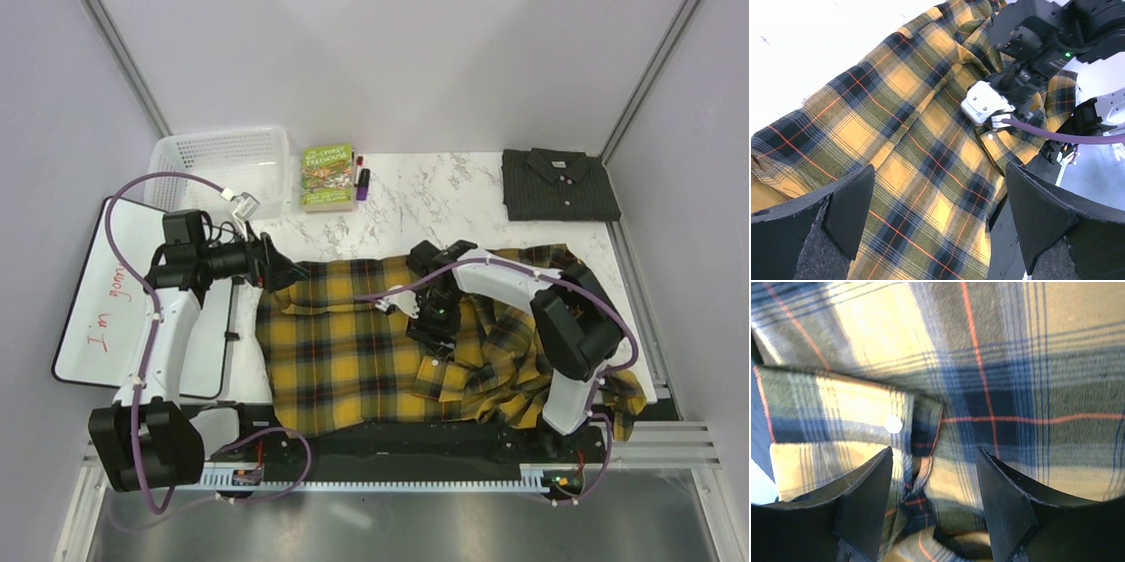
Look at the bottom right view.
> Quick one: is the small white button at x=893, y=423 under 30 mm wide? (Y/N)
Y
